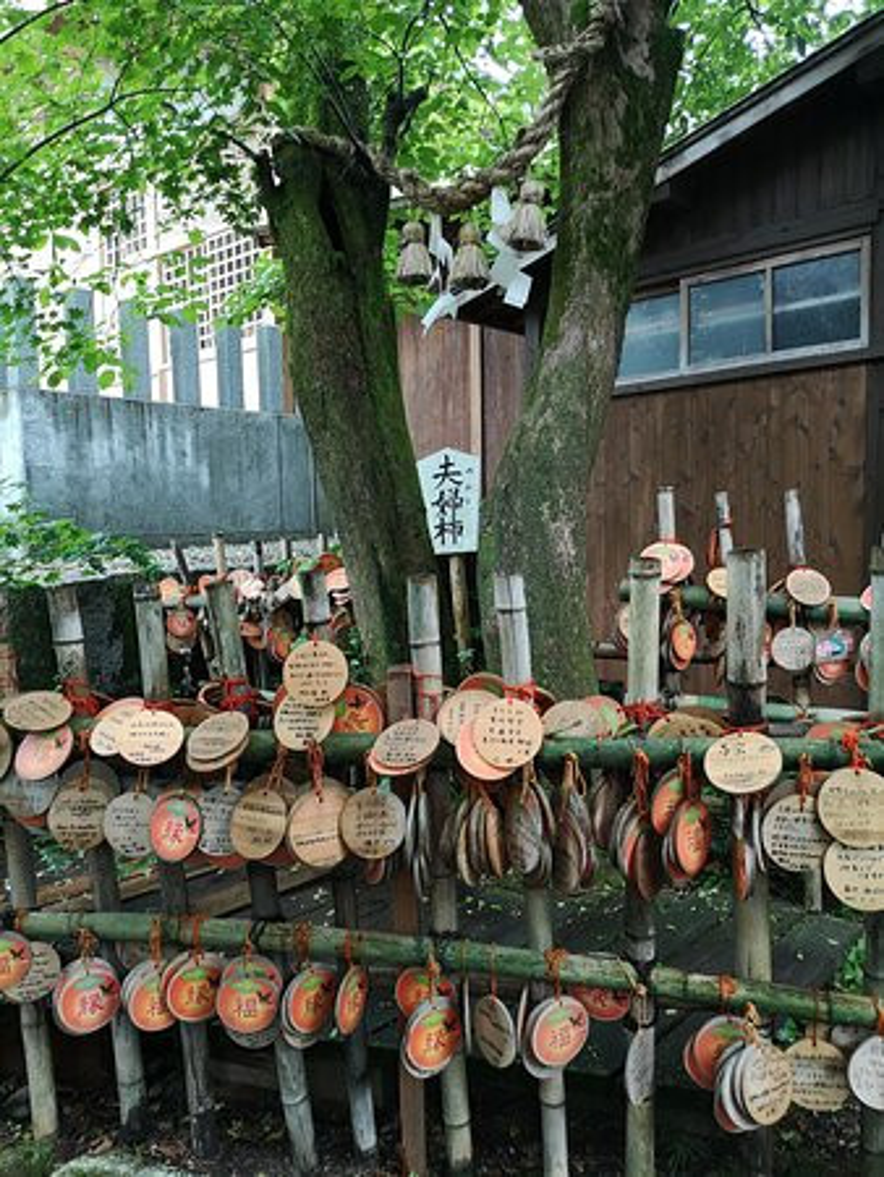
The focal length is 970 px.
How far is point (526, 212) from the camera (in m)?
3.971
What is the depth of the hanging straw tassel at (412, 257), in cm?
445.3
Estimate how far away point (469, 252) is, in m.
4.229
